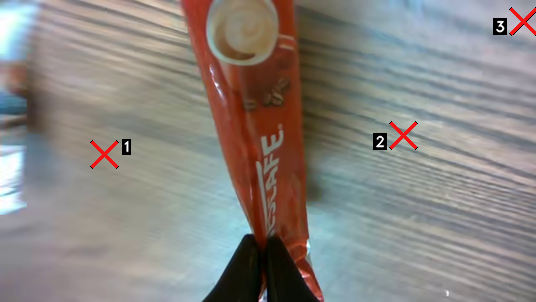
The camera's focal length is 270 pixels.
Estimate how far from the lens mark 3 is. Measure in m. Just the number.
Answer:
0.087
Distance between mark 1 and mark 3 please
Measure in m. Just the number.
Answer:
0.179
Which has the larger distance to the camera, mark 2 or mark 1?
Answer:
mark 1
